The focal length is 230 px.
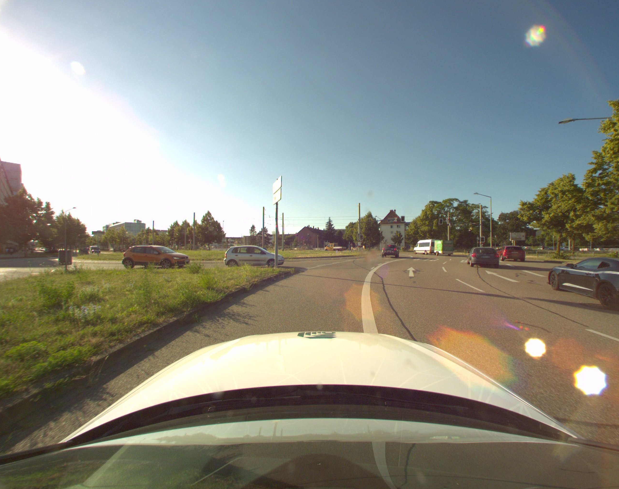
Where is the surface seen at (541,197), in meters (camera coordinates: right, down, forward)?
(27.00, -5.36, 26.71)

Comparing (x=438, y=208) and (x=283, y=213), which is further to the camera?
(x=438, y=208)

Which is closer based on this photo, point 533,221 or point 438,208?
point 533,221

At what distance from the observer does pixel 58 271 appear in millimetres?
10818

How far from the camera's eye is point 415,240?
221 feet

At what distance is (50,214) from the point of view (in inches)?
1863

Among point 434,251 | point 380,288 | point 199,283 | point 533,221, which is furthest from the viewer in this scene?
point 434,251

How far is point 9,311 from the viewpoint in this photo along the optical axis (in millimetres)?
4043

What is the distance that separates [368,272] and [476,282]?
4.94m

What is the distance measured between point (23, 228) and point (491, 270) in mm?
68725

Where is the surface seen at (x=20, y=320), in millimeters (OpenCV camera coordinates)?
(-4475, 1152, 3687)

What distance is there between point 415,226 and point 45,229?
77117mm

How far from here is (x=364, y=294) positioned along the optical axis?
7.22 m

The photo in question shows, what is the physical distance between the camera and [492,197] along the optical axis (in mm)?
37583

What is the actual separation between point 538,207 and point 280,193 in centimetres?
3199

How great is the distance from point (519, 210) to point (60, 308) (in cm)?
3871

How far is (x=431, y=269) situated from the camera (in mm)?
14923

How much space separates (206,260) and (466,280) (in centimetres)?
1910

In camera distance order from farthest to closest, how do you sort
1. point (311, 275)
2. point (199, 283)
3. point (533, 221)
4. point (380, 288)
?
1. point (533, 221)
2. point (311, 275)
3. point (380, 288)
4. point (199, 283)

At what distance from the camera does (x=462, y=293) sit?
7.53m

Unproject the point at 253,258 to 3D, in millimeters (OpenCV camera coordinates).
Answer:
(-3594, 844, 14888)

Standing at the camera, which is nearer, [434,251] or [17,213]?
[434,251]

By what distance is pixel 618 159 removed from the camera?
1049 cm
